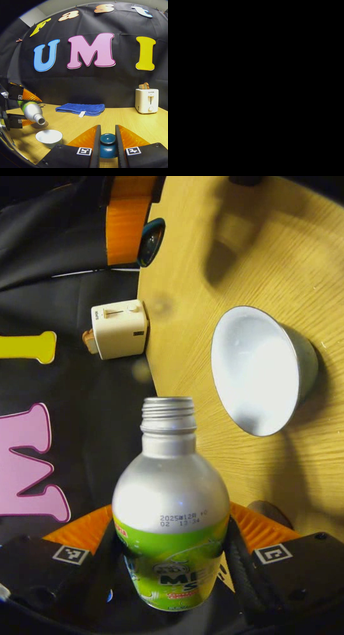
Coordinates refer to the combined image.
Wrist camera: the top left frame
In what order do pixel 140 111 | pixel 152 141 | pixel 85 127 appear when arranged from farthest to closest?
1. pixel 140 111
2. pixel 85 127
3. pixel 152 141

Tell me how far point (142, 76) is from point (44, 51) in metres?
0.913

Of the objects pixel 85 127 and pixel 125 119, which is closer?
pixel 85 127

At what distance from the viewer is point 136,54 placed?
20.06 inches

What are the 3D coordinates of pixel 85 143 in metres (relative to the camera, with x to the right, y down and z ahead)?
(-0.004, 0.077, 0.076)

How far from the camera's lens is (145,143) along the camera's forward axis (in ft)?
0.166

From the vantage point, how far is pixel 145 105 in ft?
1.255

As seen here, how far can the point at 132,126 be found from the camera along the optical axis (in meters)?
0.281

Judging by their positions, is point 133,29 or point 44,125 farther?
point 133,29

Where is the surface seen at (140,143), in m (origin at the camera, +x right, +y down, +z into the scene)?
(0.055, 0.075, 0.054)

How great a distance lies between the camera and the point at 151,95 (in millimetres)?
362

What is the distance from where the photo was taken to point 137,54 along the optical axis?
0.505 m

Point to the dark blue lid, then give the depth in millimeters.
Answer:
[107,145], 83 millimeters

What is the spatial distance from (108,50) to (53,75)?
0.533 m

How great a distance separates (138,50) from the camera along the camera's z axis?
494mm

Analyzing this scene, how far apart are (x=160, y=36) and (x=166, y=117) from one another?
0.708 m

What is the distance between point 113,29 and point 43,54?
67.7cm

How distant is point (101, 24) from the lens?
55.3 cm

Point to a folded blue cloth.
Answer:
(80, 108)
